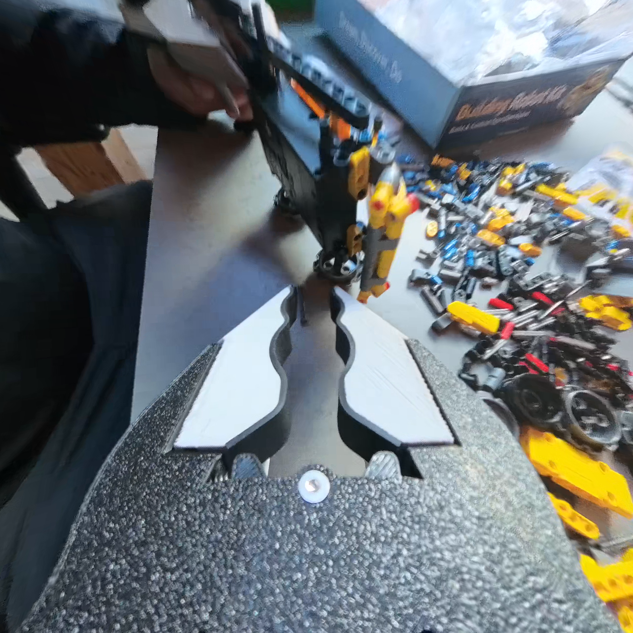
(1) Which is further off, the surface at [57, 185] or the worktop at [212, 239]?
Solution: the surface at [57, 185]
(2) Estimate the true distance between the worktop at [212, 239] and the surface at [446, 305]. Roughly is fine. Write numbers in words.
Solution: one hundred ninety-seven millimetres
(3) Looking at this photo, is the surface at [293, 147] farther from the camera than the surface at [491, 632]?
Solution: yes
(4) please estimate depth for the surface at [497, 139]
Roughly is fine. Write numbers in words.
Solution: three hundred five millimetres
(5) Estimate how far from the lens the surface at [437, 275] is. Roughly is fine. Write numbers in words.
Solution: two hundred seventeen millimetres
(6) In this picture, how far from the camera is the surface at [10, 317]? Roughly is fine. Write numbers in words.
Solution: two hundred twenty-two millimetres
